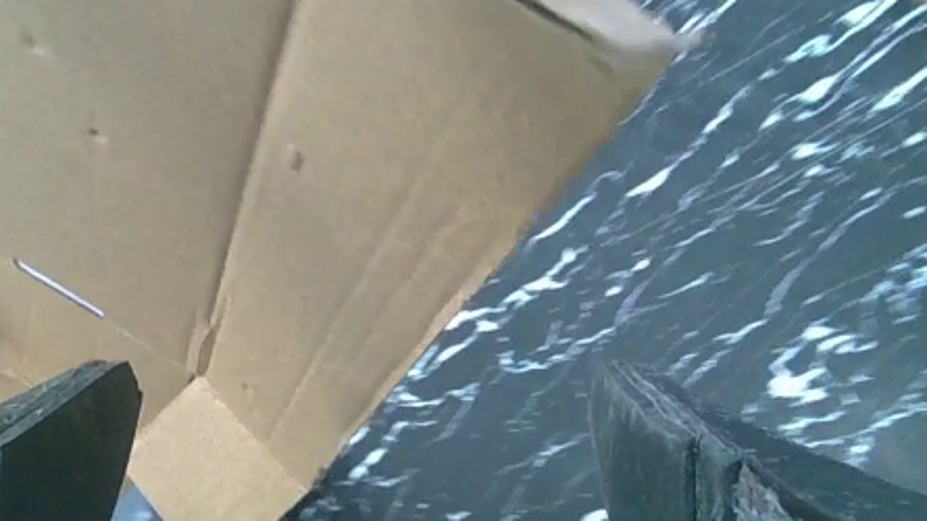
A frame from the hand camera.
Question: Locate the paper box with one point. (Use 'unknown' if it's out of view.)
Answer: <153, 51>

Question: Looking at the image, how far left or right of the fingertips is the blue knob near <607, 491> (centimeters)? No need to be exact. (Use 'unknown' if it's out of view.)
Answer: unknown

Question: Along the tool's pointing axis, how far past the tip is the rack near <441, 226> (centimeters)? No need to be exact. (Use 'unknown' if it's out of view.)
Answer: unknown

